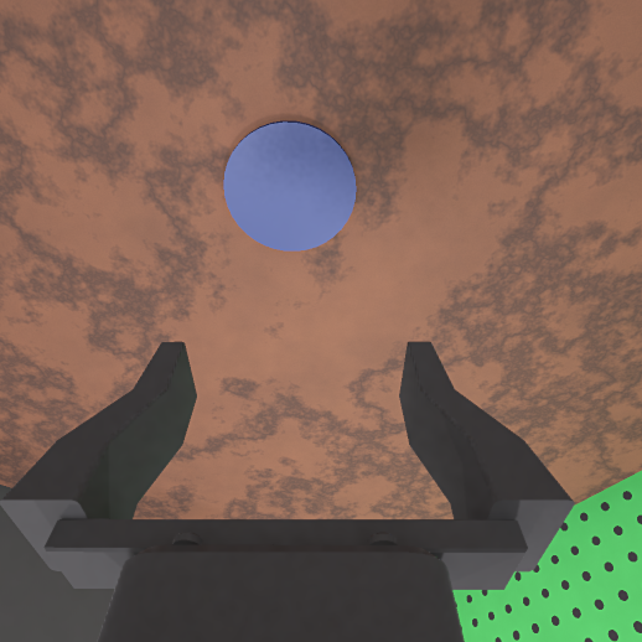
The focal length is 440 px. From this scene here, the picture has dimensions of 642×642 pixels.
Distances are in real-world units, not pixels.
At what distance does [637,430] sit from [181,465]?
0.459m

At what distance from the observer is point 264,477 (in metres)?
0.481

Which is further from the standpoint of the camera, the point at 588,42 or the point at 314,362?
the point at 314,362

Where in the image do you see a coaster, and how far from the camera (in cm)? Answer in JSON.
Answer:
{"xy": [290, 186], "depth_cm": 27.9}

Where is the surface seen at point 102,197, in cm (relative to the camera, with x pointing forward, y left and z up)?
(28.7, 14.5, 8.1)

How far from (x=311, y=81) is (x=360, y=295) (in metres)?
0.150

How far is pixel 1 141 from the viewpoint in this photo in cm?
26.6

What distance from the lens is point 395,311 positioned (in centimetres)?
34.4

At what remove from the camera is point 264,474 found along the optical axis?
1.563ft

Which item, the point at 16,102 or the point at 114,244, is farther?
the point at 114,244

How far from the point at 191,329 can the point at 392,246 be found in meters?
0.173

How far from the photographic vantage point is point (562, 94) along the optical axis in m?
0.251

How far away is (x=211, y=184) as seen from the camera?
282mm

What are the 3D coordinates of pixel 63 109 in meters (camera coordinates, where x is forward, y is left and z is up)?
(0.255, 0.152, 0.124)

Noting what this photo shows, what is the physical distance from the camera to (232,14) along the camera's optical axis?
0.227 m

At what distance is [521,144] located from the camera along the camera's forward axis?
0.268m

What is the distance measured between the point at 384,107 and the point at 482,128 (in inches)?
2.38

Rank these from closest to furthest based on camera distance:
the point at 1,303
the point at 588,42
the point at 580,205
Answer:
the point at 588,42 → the point at 580,205 → the point at 1,303
